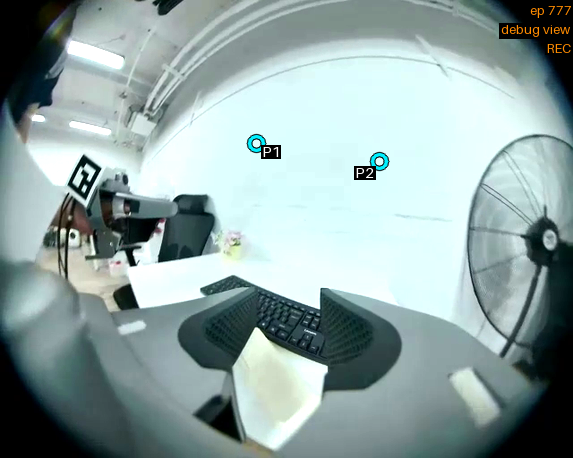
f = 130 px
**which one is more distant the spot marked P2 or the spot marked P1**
The spot marked P1

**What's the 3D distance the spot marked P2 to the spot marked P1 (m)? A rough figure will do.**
0.71 m

